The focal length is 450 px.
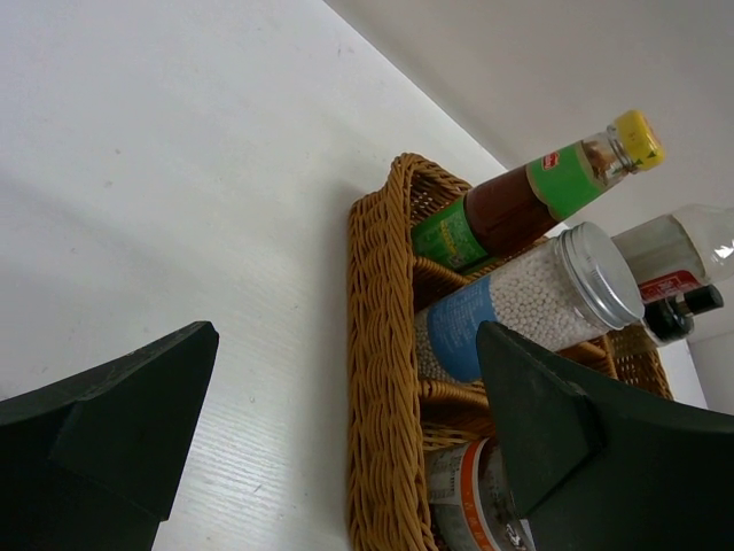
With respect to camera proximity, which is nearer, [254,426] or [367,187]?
[254,426]

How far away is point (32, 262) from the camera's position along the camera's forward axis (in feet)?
0.688

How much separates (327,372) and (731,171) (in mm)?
620

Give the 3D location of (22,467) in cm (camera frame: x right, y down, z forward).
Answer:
(-5.0, 2.8, 6.6)

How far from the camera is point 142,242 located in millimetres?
247

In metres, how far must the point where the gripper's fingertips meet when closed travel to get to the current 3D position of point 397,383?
0.101

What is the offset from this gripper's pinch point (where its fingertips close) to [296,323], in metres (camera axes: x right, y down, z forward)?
(-0.035, 0.010, 0.140)

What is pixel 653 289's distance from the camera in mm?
357

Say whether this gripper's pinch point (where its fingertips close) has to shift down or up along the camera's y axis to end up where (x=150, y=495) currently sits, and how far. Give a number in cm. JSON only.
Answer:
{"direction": "down", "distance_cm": 3.4}

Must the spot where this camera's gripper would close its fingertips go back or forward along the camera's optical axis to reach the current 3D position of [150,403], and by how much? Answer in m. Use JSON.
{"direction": "back", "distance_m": 0.043}

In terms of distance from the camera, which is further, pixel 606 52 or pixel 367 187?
pixel 606 52

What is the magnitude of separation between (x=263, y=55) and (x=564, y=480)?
397 mm

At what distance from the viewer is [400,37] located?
53.7 centimetres

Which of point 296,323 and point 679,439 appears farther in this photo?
point 296,323

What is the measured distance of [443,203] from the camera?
386 mm

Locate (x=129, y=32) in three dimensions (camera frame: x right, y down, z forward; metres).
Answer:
(-0.157, -0.170, 0.302)

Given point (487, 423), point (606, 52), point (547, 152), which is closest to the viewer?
point (487, 423)

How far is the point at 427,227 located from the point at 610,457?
0.256 metres

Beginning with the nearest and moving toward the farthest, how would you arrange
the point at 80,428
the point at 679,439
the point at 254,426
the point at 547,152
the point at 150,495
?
the point at 679,439 < the point at 80,428 < the point at 150,495 < the point at 254,426 < the point at 547,152

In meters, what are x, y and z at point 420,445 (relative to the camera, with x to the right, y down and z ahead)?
(0.032, 0.085, 0.230)

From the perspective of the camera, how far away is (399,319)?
25.9cm

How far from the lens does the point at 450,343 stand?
27.5 cm

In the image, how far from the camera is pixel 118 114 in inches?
10.69

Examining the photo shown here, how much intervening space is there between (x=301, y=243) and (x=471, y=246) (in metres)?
0.119

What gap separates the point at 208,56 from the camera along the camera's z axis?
340mm

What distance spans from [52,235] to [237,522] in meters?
0.169

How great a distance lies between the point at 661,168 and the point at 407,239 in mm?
498
